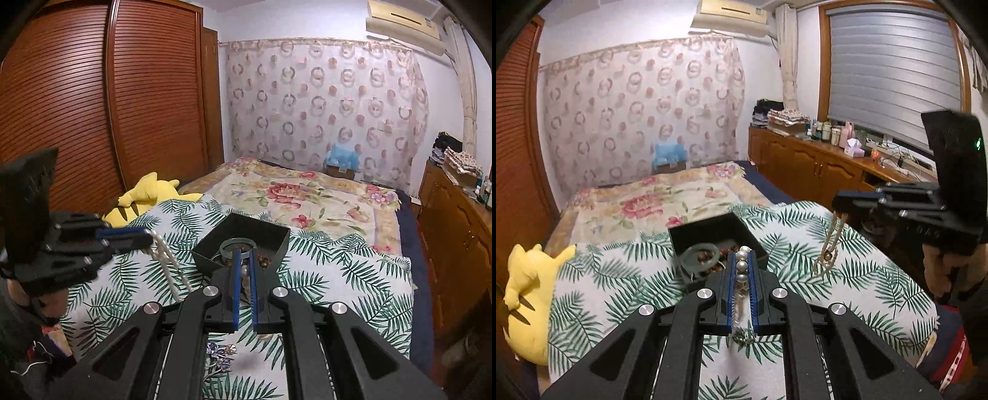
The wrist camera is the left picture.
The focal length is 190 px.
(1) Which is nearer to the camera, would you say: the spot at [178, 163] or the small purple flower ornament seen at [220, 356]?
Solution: the small purple flower ornament seen at [220, 356]
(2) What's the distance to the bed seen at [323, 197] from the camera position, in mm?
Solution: roughly 1114 millimeters
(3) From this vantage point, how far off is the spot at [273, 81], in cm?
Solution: roughly 173.9 centimeters
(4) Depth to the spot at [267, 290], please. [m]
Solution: roughly 0.083 meters
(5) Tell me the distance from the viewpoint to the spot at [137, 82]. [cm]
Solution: roughly 75.4 centimeters
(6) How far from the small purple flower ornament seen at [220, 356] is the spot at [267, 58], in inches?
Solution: roughly 92.7 inches
